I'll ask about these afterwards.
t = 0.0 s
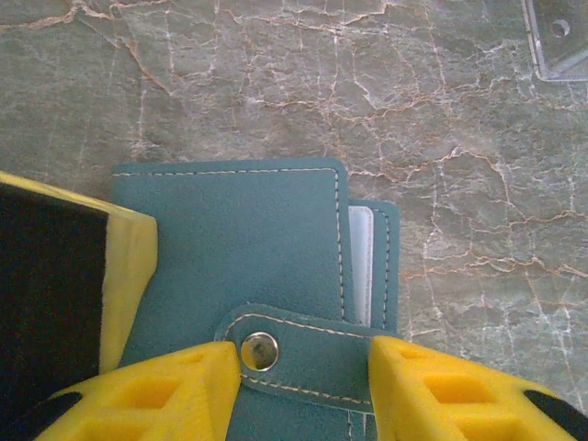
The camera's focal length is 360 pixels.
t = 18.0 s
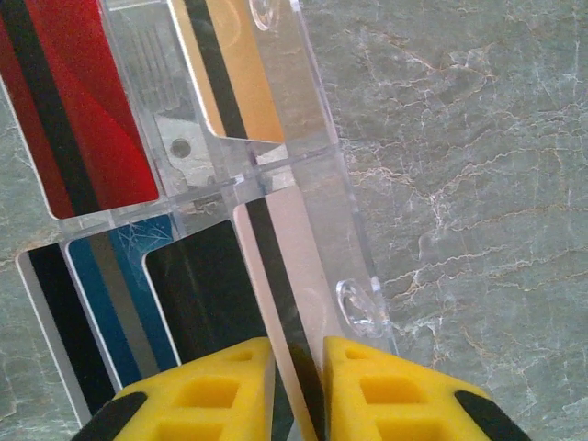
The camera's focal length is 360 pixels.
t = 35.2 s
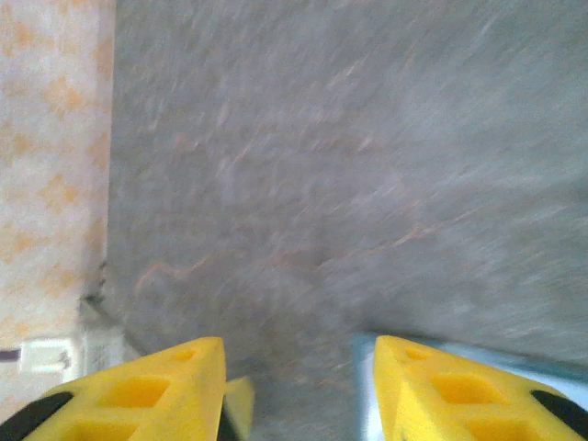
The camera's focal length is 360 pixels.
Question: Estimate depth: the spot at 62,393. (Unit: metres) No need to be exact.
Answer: 0.06 m

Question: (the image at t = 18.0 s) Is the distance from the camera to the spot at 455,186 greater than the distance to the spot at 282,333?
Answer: yes

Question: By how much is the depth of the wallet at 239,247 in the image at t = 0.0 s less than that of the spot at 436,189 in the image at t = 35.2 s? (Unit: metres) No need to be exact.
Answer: 0.12 m

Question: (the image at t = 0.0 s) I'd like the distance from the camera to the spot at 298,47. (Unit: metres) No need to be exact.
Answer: 0.12 m

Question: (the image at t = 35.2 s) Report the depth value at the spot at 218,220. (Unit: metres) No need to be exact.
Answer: 0.35 m

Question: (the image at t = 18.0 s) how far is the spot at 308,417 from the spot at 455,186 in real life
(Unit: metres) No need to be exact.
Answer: 0.17 m

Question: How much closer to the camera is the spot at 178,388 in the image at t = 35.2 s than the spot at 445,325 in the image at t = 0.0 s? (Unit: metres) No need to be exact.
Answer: 0.04 m

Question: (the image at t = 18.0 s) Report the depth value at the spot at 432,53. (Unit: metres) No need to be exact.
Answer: 0.20 m

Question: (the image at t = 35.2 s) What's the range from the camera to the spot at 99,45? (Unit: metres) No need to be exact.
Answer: 0.53 m

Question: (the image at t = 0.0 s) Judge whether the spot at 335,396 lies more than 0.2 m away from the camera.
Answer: no

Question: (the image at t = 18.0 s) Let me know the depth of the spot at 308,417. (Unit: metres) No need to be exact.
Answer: 0.08 m

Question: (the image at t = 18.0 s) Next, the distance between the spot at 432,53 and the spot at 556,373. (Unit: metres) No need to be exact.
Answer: 0.21 m

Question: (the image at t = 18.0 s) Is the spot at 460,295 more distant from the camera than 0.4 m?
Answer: no

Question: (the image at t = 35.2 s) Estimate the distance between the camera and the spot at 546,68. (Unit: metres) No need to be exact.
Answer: 0.18 m

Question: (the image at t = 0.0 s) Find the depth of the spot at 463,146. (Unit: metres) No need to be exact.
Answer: 0.12 m

